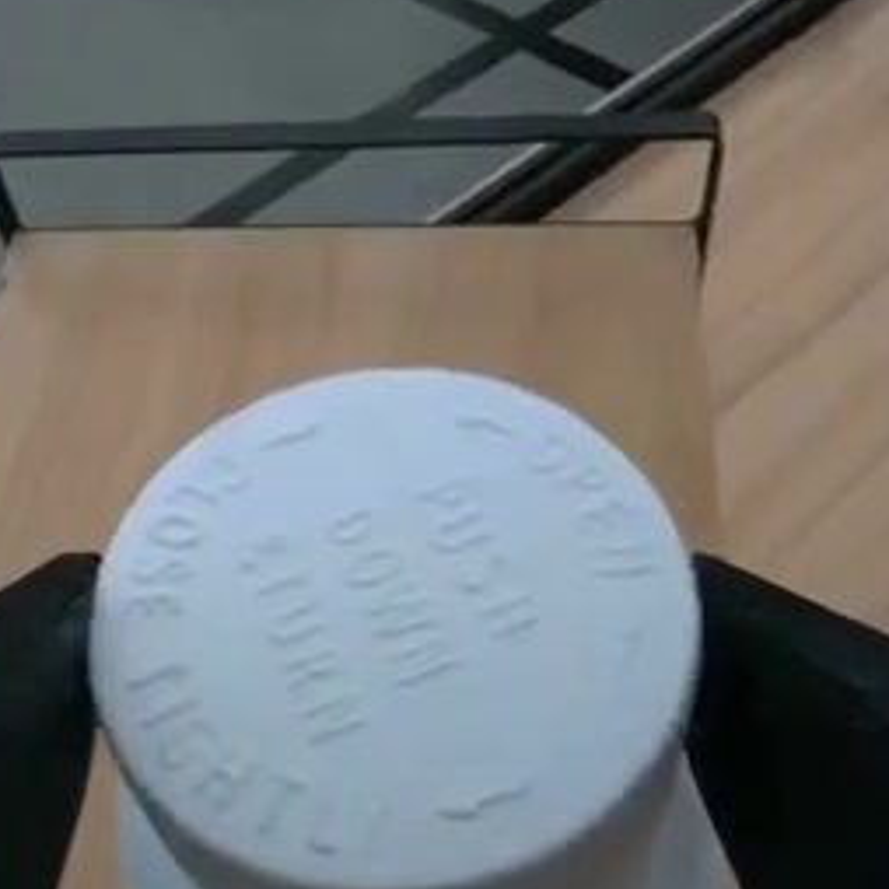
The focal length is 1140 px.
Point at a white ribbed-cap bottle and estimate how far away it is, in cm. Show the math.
Location: (400, 603)
Edge pixels: (99, 705), (687, 705)
Apparent span = 687 − 99 = 588 px
Physical span ≈ 4.5 cm
Depth = focal length × physical span / apparent span = 1140 × 4.5 / 588 = 8.7 cm
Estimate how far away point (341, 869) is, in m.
0.080
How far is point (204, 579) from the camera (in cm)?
9.4
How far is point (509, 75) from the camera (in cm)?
201.9
